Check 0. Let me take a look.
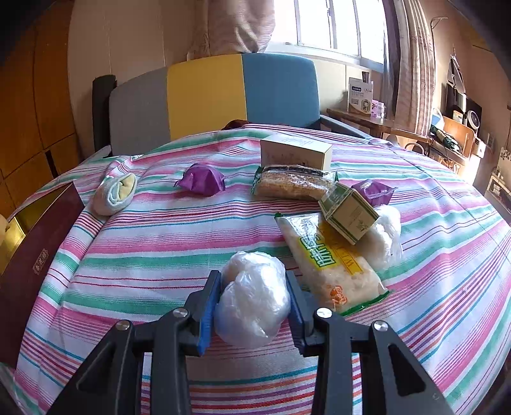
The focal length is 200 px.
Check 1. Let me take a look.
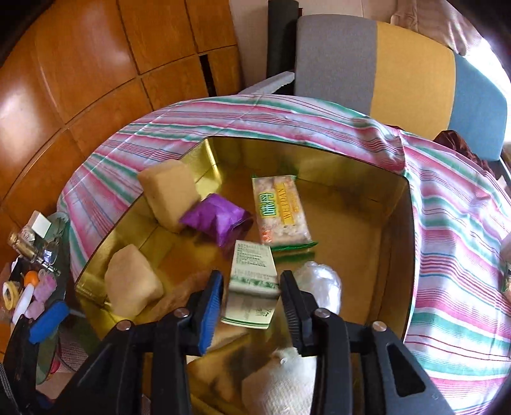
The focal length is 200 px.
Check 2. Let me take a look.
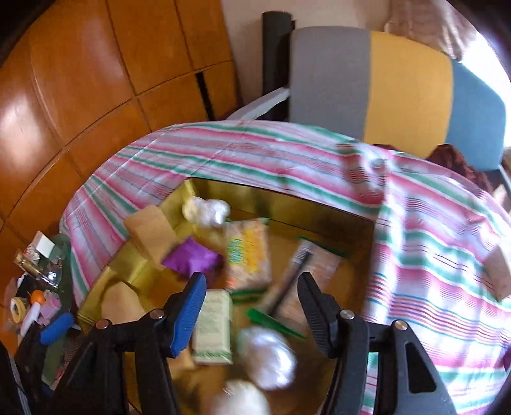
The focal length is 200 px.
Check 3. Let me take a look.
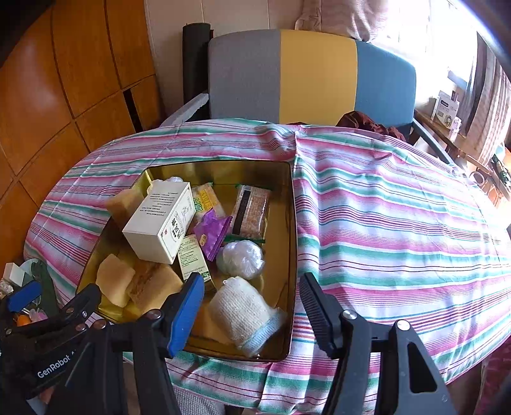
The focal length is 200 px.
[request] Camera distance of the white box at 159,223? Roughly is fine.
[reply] 188 millimeters
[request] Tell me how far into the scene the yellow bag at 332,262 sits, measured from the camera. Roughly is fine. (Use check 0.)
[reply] 124 millimeters
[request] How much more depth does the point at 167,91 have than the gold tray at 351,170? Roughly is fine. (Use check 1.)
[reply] 533 millimeters
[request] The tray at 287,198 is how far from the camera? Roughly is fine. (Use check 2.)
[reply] 226 millimeters
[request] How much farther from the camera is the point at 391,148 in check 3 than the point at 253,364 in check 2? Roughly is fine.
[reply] 258 millimeters
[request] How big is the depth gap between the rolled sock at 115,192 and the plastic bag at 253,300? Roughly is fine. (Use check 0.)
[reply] 111 millimeters
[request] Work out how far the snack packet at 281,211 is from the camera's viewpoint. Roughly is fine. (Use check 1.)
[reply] 198 millimeters
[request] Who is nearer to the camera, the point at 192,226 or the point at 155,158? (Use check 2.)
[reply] the point at 192,226
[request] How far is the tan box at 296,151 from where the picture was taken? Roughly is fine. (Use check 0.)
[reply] 247 millimeters
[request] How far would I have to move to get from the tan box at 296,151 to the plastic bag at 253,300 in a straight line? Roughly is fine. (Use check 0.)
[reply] 217 millimeters
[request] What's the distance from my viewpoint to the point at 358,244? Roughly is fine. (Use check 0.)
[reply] 133 millimeters
